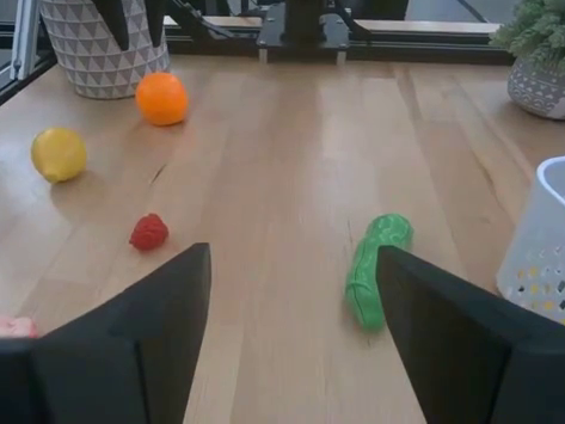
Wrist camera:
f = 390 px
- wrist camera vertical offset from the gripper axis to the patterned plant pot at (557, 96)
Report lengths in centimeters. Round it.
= up 2
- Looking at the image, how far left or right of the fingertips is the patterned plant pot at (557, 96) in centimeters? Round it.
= right 29
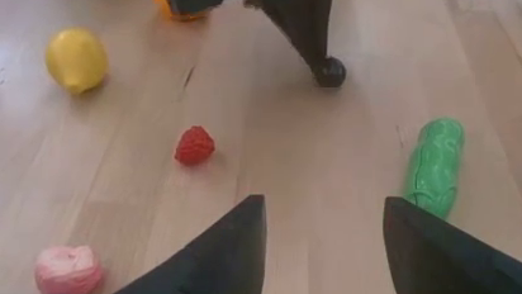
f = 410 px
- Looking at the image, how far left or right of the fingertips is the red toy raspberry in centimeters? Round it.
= left 7
